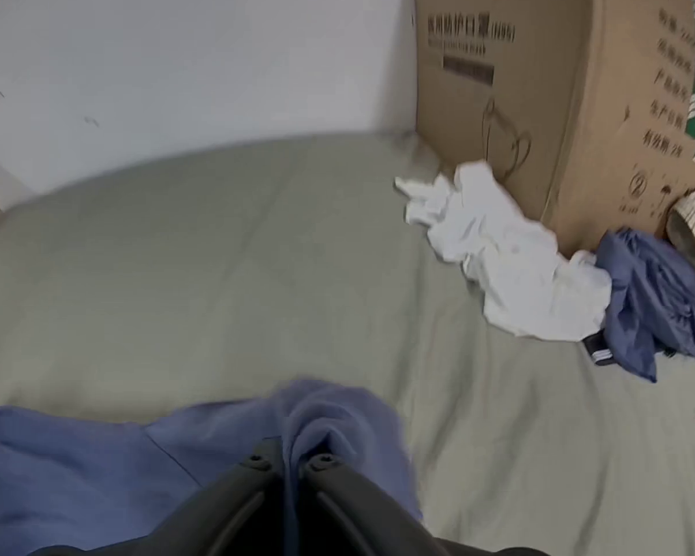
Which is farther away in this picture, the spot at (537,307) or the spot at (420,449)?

the spot at (537,307)

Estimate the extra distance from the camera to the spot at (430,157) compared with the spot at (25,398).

47.1 centimetres

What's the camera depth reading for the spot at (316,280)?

37.6 centimetres

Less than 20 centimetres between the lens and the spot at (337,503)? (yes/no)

yes

